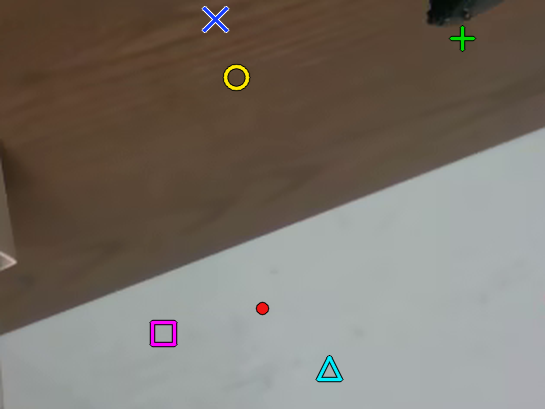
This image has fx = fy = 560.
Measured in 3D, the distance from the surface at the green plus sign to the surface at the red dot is 31.5 cm.
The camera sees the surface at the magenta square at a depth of 59.5 cm.
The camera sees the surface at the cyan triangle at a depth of 56.8 cm.
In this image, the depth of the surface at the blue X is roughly 33.5 cm.
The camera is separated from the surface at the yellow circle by 38.8 cm.
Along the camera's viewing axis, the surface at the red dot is 59.9 cm out.
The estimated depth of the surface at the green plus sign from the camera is 45.5 cm.
